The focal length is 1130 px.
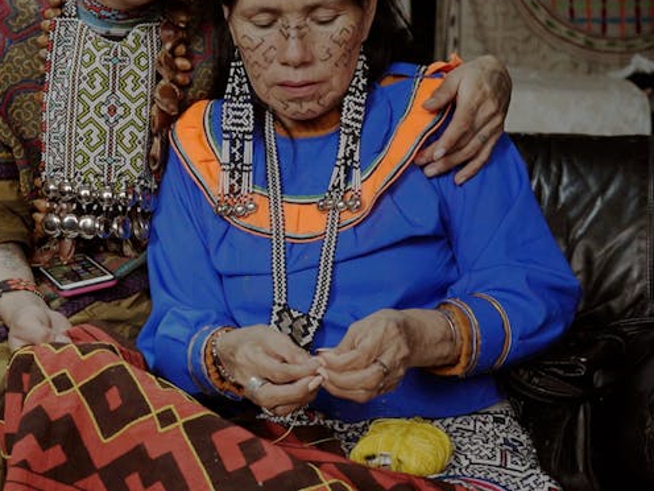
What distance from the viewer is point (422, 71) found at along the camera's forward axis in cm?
209

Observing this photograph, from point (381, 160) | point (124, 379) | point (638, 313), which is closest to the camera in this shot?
point (124, 379)

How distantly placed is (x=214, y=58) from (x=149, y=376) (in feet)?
2.39

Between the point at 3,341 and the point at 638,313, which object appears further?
the point at 638,313

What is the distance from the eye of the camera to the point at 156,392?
5.36ft

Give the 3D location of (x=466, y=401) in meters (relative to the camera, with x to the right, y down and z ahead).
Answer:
(0.22, 0.26, 1.91)

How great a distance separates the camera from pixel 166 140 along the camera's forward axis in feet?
6.92

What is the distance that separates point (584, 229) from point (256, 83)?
2.93ft

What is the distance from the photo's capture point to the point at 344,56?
1.91 metres

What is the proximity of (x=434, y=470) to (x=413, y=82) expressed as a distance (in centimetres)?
70

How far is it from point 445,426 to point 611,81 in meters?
3.02

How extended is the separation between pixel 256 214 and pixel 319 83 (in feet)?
0.80

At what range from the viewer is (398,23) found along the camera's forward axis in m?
2.19

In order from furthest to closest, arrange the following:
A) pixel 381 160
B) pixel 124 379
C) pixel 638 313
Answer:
pixel 638 313, pixel 381 160, pixel 124 379

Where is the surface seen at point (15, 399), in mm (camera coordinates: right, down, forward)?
(-462, 229, 1642)

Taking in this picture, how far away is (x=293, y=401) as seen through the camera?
5.50 feet

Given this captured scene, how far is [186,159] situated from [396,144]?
0.37m

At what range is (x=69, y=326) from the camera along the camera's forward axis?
1843 millimetres

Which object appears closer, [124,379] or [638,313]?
[124,379]

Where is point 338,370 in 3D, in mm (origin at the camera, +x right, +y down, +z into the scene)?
(14, 180, 1657)

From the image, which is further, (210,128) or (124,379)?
(210,128)

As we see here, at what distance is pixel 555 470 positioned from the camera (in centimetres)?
213

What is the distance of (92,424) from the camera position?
63.5 inches
